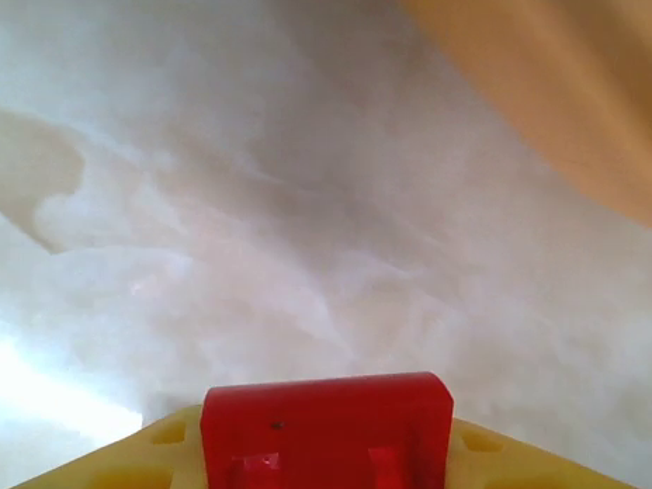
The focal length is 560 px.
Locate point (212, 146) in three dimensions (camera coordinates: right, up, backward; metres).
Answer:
(-0.028, 0.024, -0.136)

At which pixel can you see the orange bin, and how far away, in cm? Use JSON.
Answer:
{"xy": [586, 85], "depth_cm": 8.9}

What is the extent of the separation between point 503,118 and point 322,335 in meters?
0.080

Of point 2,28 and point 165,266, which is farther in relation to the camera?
point 165,266

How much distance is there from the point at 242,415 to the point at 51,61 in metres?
0.094

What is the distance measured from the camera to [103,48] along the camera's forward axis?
0.405 feet

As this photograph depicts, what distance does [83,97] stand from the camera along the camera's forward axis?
125mm

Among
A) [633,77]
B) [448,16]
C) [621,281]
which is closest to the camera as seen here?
[448,16]

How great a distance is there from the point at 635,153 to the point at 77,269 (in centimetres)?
12.4

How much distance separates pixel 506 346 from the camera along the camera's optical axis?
0.180 m

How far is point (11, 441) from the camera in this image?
0.472ft

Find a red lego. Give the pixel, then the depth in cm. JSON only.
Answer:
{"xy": [326, 464], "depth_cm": 7.4}

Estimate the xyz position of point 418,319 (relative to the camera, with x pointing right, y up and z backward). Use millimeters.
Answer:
(28, -23, -167)

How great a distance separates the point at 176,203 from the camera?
13.8 cm

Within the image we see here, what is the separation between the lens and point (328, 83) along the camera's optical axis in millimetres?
139

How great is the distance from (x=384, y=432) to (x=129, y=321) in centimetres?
9.1

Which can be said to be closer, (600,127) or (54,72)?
(600,127)

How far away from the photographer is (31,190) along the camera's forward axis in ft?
0.419

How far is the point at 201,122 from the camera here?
5.27 inches
